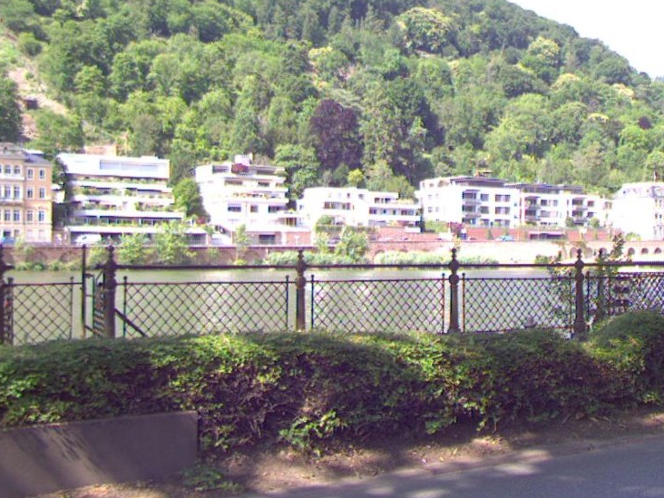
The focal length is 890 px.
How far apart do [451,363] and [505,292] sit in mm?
5924

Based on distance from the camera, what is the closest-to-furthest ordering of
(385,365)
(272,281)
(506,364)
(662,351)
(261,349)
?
(261,349), (385,365), (506,364), (662,351), (272,281)

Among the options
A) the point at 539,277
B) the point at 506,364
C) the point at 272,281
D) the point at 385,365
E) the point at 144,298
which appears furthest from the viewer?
the point at 539,277

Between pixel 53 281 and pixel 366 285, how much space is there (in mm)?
3747

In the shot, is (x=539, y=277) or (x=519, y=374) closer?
(x=519, y=374)

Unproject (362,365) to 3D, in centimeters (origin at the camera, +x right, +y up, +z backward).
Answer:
(23, -80, -646)

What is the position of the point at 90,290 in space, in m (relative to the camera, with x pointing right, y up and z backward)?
(-2.73, -0.45, -10.33)

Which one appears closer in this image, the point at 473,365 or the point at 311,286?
the point at 473,365

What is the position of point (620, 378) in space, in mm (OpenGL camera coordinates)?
(2497, -1071, -7600)

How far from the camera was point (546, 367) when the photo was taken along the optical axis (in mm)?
7157

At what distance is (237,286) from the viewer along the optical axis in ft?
34.3

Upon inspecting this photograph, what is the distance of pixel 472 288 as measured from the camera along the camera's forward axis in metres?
11.9

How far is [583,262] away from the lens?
1521 centimetres

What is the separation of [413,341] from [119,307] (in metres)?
4.38

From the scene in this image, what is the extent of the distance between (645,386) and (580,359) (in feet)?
2.57

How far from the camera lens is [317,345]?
6271mm

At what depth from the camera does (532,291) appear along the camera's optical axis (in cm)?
1254

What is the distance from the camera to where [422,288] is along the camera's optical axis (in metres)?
11.6

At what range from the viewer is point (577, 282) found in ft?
49.4

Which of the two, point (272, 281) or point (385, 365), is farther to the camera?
point (272, 281)

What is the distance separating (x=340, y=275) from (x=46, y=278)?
3419 millimetres

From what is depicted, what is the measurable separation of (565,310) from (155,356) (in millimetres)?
10838

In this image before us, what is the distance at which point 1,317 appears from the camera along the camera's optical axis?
9.60m
